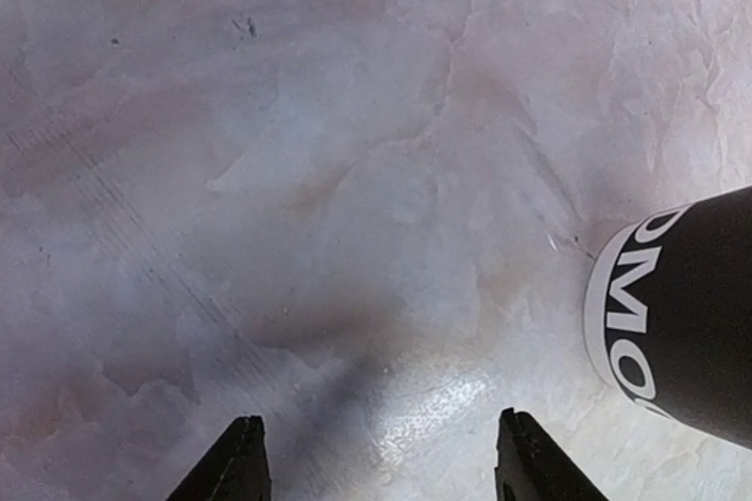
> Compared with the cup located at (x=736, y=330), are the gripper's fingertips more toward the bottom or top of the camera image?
The gripper's fingertips are closer to the bottom edge than the cup located at (x=736, y=330).
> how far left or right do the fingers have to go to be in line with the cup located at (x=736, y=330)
The sideways correction needed to align the end effector with the cup located at (x=736, y=330) is 7.3 centimeters to the right.
